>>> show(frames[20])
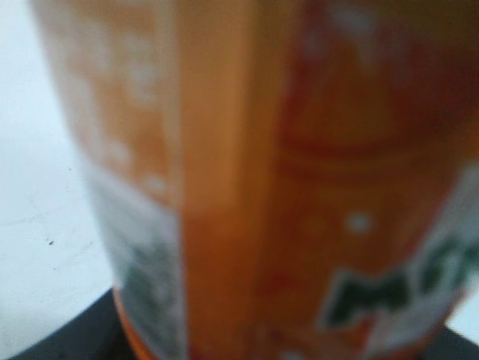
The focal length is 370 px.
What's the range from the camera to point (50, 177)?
22.0 cm
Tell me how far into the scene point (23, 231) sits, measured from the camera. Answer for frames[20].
19.0 cm
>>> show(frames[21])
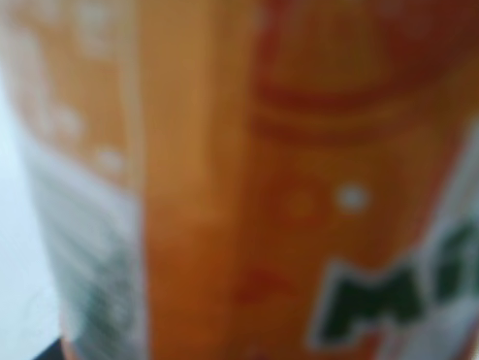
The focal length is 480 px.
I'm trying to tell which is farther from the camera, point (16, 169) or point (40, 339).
point (16, 169)
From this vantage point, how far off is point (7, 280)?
19.2 cm
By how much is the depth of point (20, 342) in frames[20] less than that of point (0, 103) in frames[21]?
15.6 cm
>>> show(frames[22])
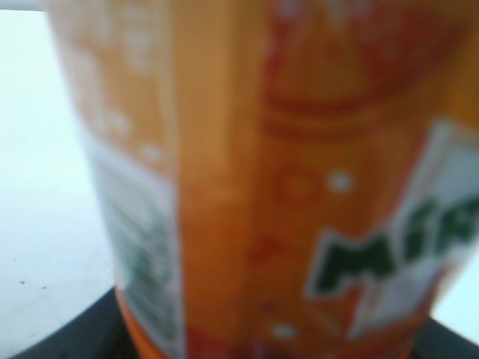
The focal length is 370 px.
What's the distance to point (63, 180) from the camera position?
23.4 cm
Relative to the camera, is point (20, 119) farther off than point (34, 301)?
yes
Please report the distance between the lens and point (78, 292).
17.2 cm
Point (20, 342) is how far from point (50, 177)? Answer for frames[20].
9.8 cm
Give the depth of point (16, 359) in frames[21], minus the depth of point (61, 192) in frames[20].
-4.8 cm
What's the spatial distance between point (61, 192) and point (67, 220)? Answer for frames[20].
2.3 cm
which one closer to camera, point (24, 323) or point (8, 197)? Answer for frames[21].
point (24, 323)
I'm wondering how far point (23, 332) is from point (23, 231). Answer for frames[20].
5.5 cm
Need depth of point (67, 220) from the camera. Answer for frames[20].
19.8 cm
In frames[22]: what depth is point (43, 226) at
20.3 cm
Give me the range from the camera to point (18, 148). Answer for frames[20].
23.7 cm
